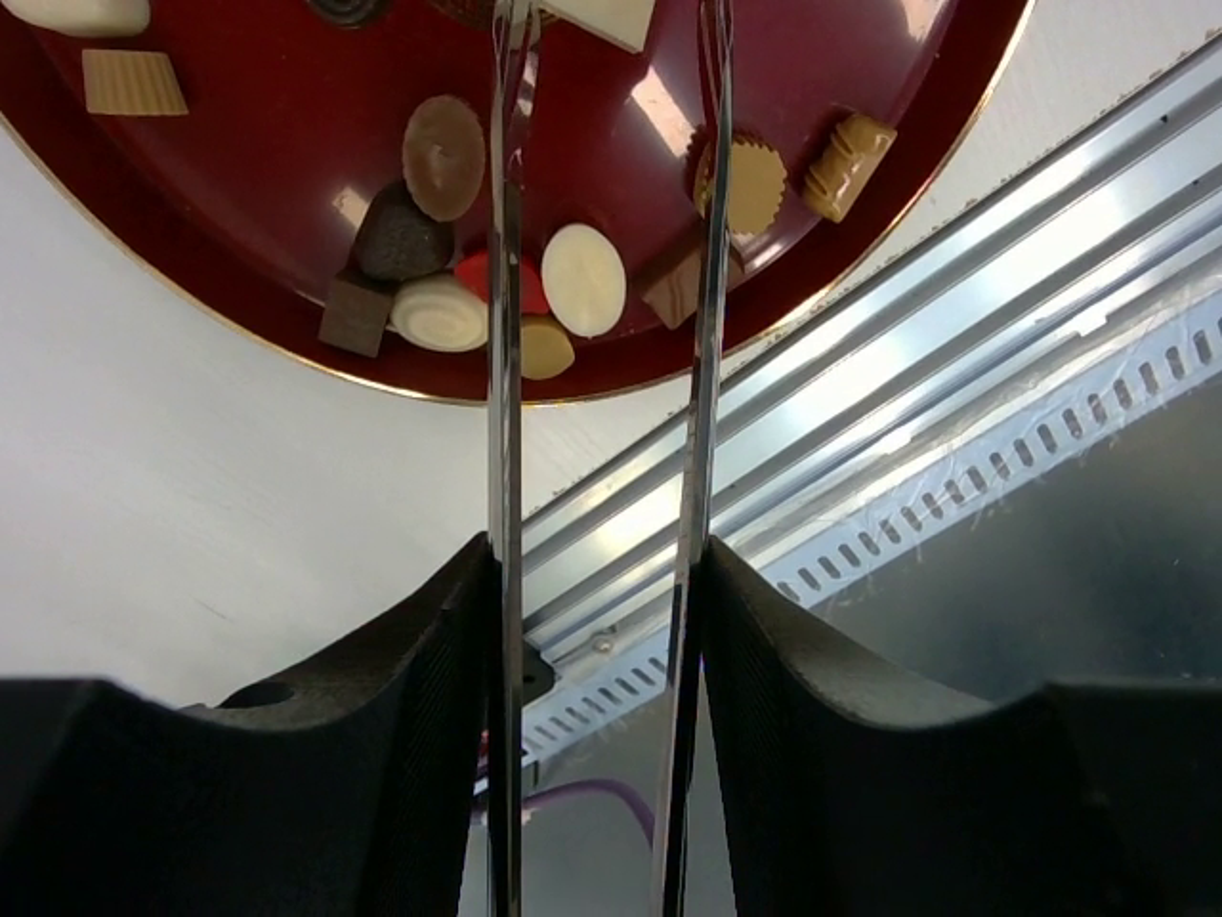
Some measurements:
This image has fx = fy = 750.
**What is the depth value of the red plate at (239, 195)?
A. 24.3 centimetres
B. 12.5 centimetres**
A.

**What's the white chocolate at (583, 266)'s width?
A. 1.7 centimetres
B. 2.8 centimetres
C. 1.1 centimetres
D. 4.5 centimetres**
B.

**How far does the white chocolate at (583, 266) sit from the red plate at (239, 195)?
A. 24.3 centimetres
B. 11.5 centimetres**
B.

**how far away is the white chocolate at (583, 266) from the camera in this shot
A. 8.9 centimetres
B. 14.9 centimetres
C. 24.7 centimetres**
C.

